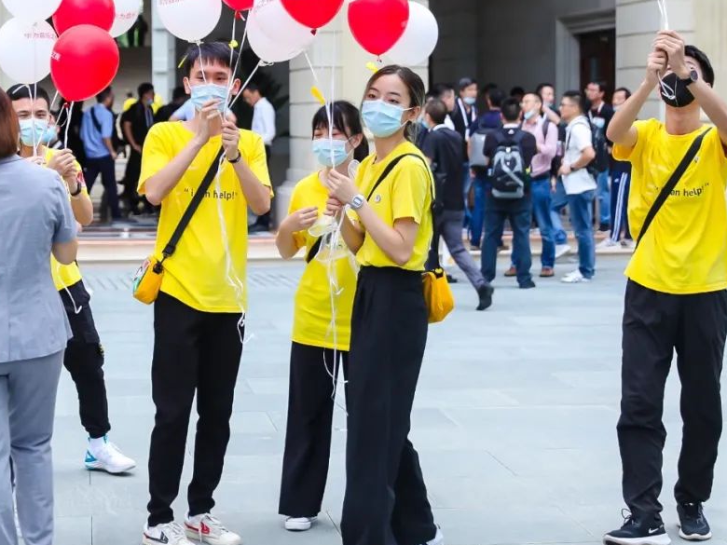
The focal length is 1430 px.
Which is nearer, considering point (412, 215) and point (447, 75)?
point (412, 215)

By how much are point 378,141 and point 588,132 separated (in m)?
9.52

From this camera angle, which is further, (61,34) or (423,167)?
(61,34)

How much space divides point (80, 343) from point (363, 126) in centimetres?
171

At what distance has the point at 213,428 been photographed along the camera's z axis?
5.65 m

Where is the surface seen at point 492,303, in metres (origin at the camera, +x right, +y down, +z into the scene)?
(1.18, 0.28, 13.03)

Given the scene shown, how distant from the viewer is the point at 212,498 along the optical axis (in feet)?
18.9

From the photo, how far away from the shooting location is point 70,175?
5.71 meters

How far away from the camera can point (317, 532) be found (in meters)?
5.90

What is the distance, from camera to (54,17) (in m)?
6.32

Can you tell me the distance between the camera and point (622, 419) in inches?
227

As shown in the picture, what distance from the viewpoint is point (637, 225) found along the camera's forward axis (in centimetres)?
587

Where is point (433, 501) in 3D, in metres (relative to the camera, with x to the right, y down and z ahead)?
(0.31, 1.02, 6.37)

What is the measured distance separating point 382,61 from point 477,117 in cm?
1218

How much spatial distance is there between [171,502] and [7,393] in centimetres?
92

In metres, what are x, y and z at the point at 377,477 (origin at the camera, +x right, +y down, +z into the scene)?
(0.05, 0.74, 5.17)

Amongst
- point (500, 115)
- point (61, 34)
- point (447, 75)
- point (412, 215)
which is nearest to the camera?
point (412, 215)

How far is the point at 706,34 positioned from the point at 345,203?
1335 cm

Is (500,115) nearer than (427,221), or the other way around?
(427,221)

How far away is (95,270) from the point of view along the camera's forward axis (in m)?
15.6

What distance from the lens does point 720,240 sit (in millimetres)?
5754

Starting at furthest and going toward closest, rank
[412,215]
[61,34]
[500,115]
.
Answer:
[500,115]
[61,34]
[412,215]

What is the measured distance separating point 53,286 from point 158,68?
15.3m
